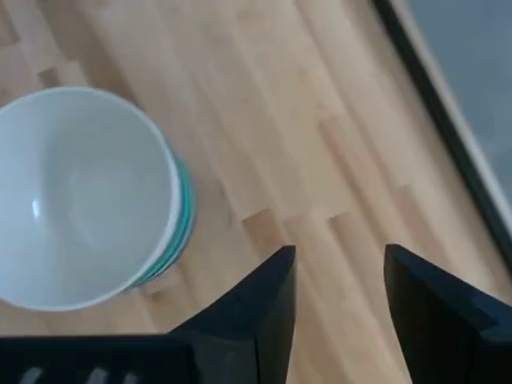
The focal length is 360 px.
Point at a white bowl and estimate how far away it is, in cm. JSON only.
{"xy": [66, 182], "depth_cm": 27.5}
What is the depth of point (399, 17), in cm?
47.0
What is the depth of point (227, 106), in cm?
43.4
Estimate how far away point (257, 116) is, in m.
0.44
